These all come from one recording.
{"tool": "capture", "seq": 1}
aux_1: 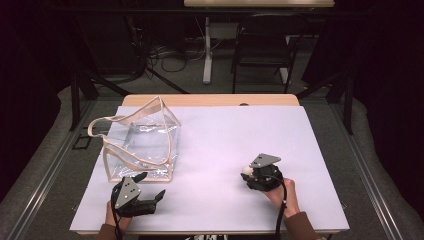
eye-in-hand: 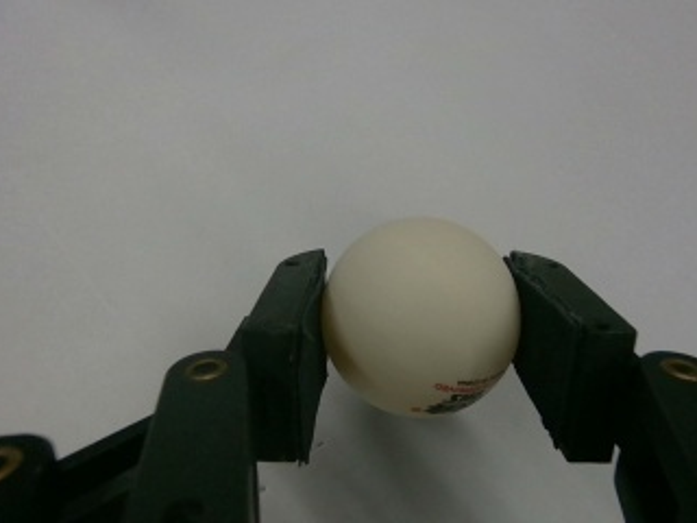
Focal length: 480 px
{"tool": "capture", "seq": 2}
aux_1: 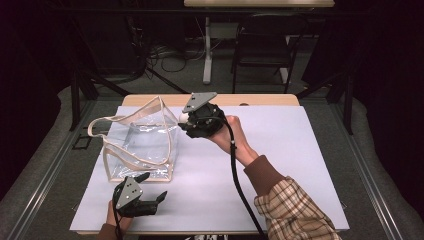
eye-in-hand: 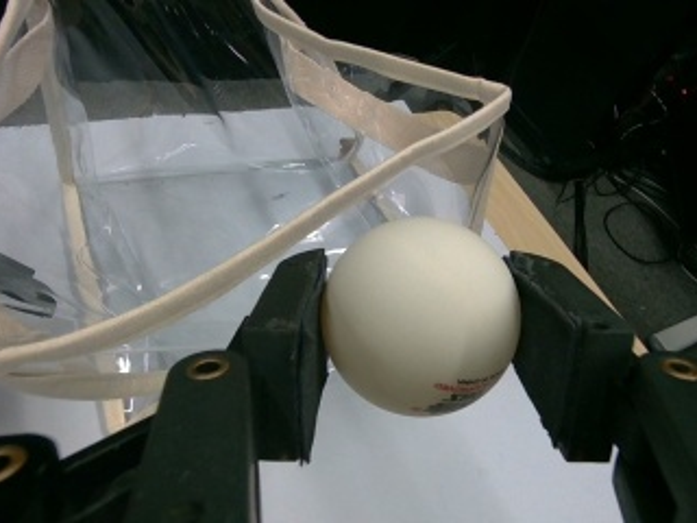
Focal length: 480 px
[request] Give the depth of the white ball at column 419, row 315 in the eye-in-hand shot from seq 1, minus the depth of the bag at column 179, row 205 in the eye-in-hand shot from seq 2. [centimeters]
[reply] -30.3 centimeters.
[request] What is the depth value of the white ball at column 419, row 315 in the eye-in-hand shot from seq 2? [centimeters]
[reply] Roughly 8.2 centimeters.
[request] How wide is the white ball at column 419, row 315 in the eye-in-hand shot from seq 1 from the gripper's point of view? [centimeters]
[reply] Roughly 3.5 centimeters.
